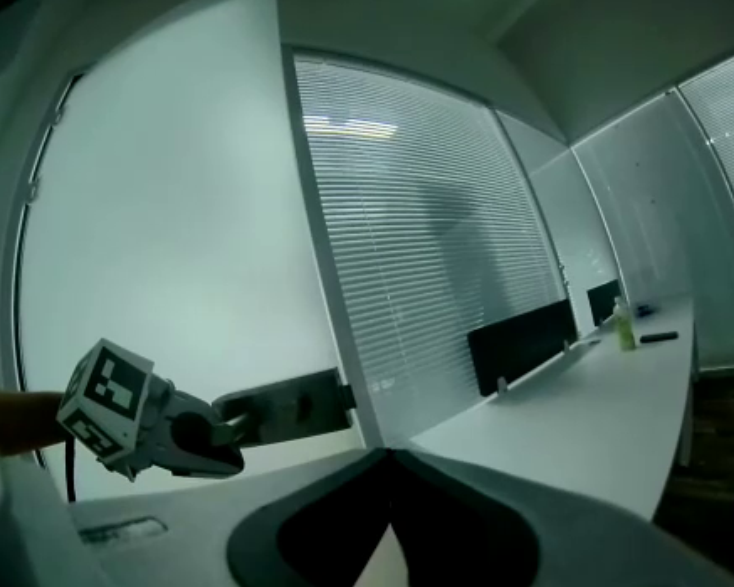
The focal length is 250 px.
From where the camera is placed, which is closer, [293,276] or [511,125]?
[293,276]

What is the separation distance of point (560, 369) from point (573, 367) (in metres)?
0.052

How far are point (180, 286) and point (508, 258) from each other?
116.4cm

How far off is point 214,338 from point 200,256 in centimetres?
20.8

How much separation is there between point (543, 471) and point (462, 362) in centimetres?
48.1

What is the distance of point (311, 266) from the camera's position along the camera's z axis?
69.0 cm

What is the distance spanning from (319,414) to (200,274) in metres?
0.509

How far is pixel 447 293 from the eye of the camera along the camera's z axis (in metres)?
0.840

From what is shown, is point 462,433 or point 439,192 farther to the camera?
point 439,192

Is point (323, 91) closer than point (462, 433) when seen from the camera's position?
No

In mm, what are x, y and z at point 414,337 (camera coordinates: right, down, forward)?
(142, 132, 750)

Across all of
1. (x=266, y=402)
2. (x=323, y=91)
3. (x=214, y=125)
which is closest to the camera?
(x=266, y=402)

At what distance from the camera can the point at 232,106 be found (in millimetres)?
708

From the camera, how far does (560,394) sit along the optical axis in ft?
1.886

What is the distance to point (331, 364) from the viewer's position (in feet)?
2.120

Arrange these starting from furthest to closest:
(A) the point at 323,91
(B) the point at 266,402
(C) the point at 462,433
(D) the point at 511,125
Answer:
1. (D) the point at 511,125
2. (A) the point at 323,91
3. (C) the point at 462,433
4. (B) the point at 266,402

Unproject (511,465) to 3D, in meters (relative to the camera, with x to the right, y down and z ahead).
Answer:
(0.270, 0.323, 0.369)

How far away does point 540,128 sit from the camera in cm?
151.8

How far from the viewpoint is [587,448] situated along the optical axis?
0.311 m

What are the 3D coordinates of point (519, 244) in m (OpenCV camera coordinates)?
(0.711, -0.243, 1.064)

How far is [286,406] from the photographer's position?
0.877 ft

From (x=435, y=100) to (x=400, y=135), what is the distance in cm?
44.5

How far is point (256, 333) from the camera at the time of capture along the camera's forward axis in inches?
23.53
